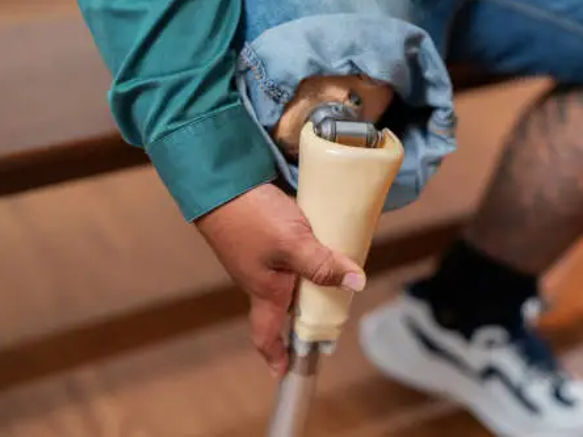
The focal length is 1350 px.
What's the z-distance of the rolled denim cuff @ <357, 57> from the camera?
Answer: 1.25 m
Which one's nearer, the spot at pixel <494, 43> or the rolled sleeve cuff @ <212, 160>?
Answer: the rolled sleeve cuff @ <212, 160>
For my depth test, please say which of the spot at pixel <125, 87> and the spot at pixel <498, 7> is the farther object.
Answer: the spot at pixel <498, 7>
